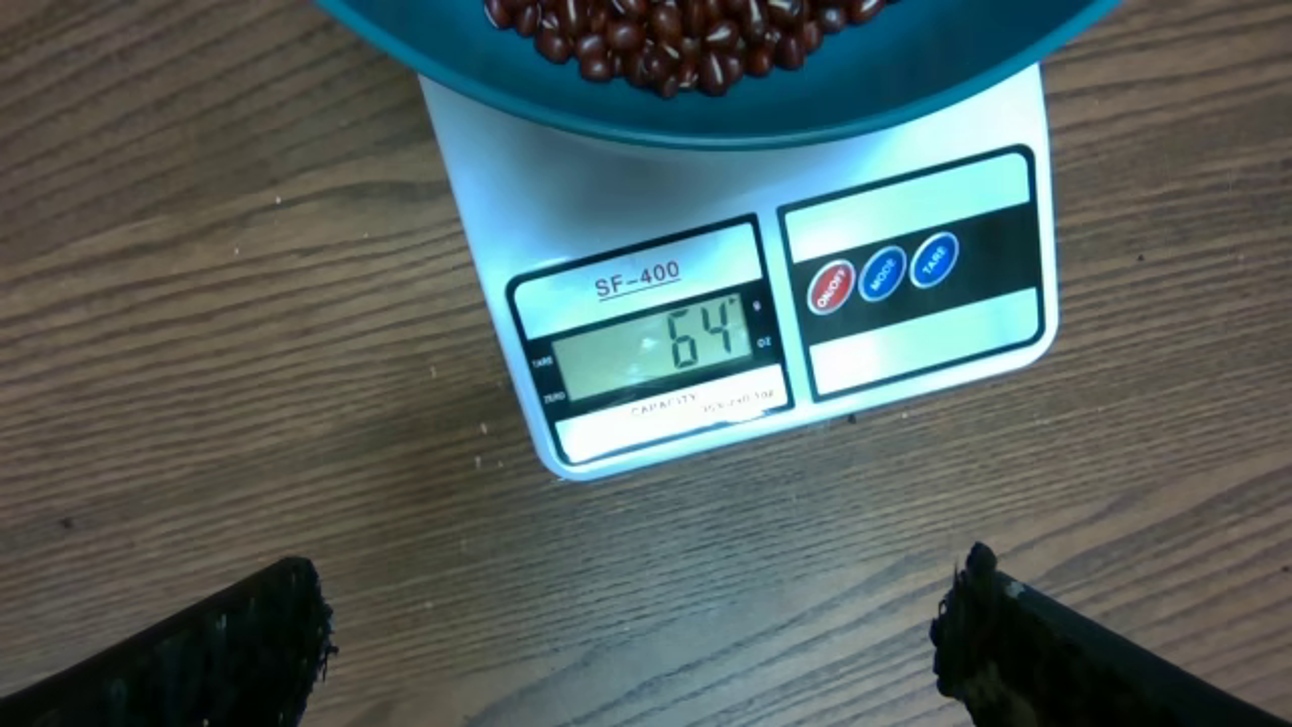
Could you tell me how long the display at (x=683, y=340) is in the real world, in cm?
Roughly 5.2 centimeters.

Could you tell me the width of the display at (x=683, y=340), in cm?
Roughly 1.8 centimeters.

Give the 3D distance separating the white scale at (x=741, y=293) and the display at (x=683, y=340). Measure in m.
Roughly 0.020 meters.

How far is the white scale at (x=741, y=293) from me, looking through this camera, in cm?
Roughly 17.6 centimeters.

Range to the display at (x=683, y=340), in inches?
Roughly 7.1 inches.

